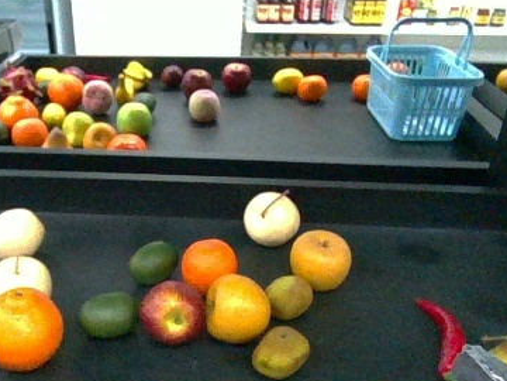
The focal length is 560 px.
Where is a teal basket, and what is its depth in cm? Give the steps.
Pixel: (420, 105)
Endpoints: (371, 79), (483, 79)
Span in pixels = 483 - 371 = 112 px
Physical span ~ 28.4 cm
Distance = focal length * physical span / span in pixels = 560 * 28.4 / 112 = 142.0 cm
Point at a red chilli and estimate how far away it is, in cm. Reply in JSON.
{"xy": [451, 330], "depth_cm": 72.8}
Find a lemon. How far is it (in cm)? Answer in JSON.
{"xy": [285, 81], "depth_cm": 182.7}
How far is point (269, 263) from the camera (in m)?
0.90
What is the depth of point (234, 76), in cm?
185.3
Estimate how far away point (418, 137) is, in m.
1.46
